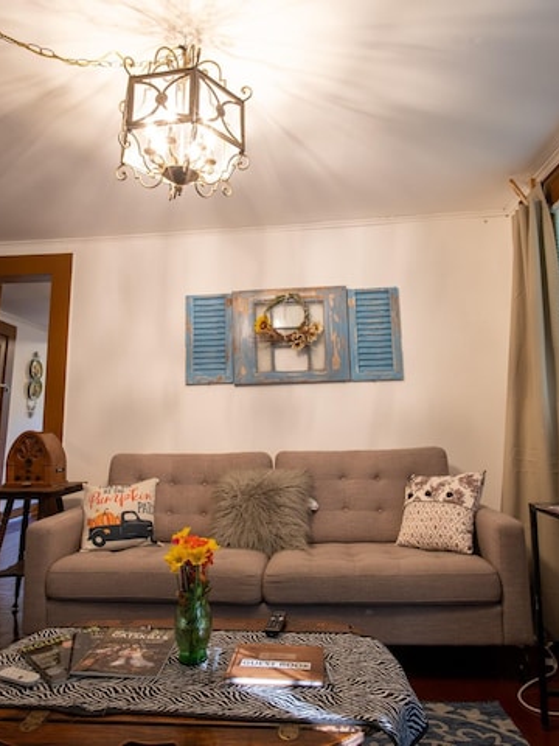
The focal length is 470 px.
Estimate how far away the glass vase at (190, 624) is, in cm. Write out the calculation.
Edge pixels: (193, 583), (193, 666)
Physical span: about 22.0 cm
Span in pixels = 666 - 583 = 83 px
Depth = focal length * physical span / span in pixels = 470 * 22.0 / 83 = 124.6 cm
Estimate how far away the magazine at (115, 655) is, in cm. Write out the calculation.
Edge pixels: (71, 652), (171, 652)
Physical span: about 27.9 cm
Span in pixels = 171 - 71 = 100 px
Depth = focal length * physical span / span in pixels = 470 * 27.9 / 100 = 131.1 cm
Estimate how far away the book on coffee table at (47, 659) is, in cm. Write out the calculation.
Edge pixels: (21, 655), (71, 655)
Physical span: about 13.6 cm
Span in pixels = 71 - 21 = 50 px
Depth = focal length * physical span / span in pixels = 470 * 13.6 / 50 = 127.8 cm
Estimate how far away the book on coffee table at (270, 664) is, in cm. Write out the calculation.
Edge pixels: (228, 665), (325, 664)
Physical span: about 25.1 cm
Span in pixels = sqrt((325 - 228)^2 + (665 - 664)^2) = 97 px
Depth = focal length * physical span / span in pixels = 470 * 25.1 / 97 = 121.6 cm
